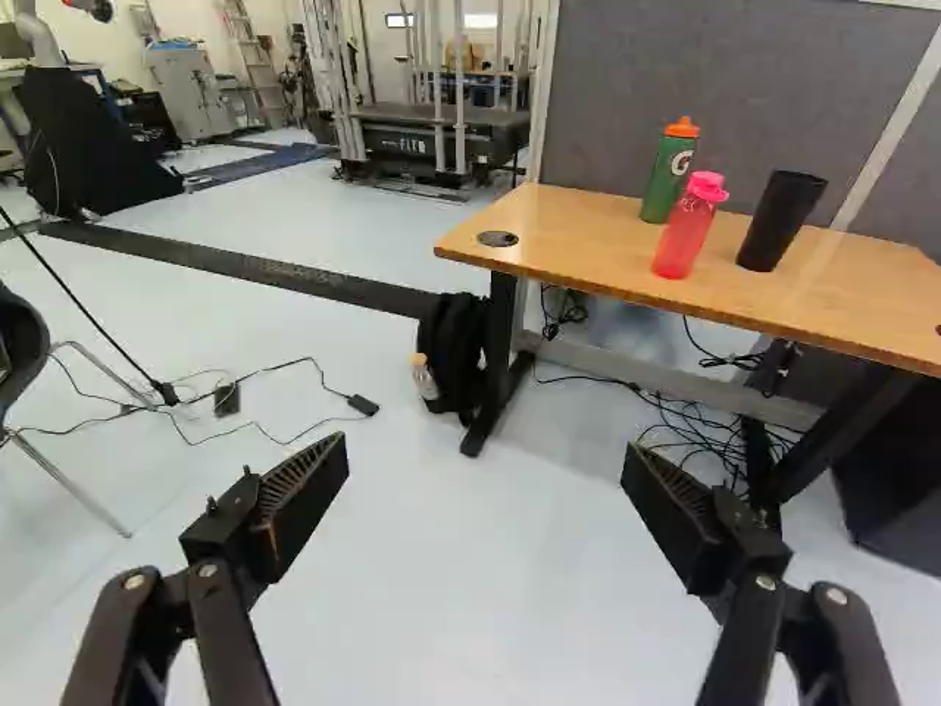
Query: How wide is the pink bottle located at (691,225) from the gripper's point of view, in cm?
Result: 7.2 cm
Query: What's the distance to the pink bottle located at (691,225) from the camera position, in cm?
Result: The depth is 59.5 cm.
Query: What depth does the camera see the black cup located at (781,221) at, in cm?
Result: Its depth is about 63.1 cm.
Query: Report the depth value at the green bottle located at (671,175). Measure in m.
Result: About 0.812 m.
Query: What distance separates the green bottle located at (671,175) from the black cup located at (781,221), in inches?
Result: Roughly 10.9 in in a straight line.
